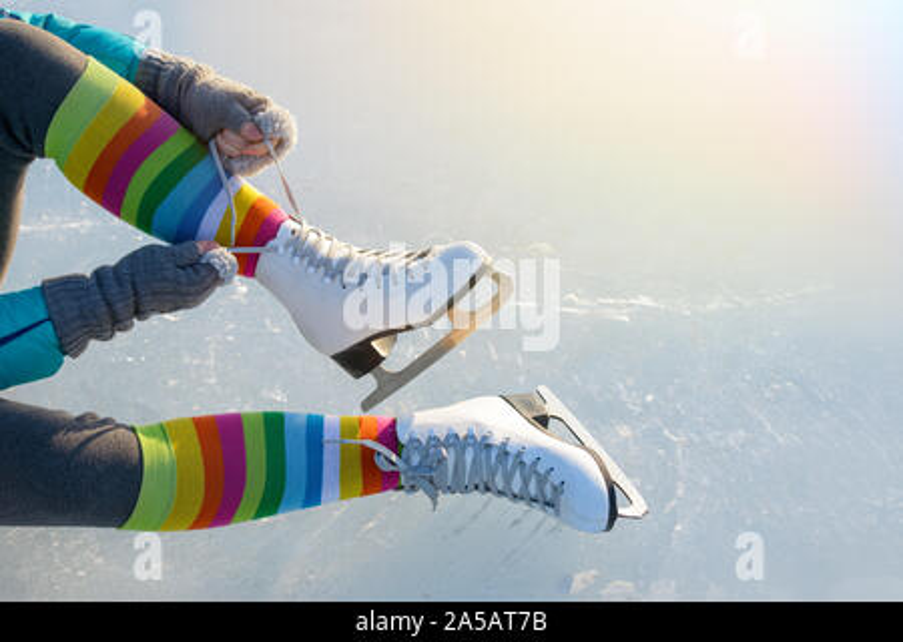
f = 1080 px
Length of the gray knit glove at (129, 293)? 0.21 metres
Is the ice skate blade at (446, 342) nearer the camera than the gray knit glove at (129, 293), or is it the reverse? the gray knit glove
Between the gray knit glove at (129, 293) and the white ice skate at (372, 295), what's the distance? 0.30 metres
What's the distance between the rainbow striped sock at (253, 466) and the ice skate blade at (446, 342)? 0.33 metres
